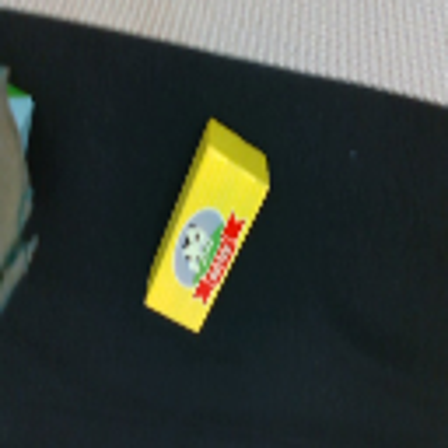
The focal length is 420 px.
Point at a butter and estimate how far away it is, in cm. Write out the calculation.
Pixel: (225, 187)
Opposite edges: (172, 212), (241, 240)
Span in pixels = sqrt((241 - 172)**2 + (240 - 212)**2) = 74 px
True span ~ 3.7 cm
Distance = focal length * true span / span in pixels = 420 * 3.7 / 74 = 21.0 cm
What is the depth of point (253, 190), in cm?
20.7
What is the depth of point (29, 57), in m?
0.198
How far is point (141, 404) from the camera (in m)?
0.306
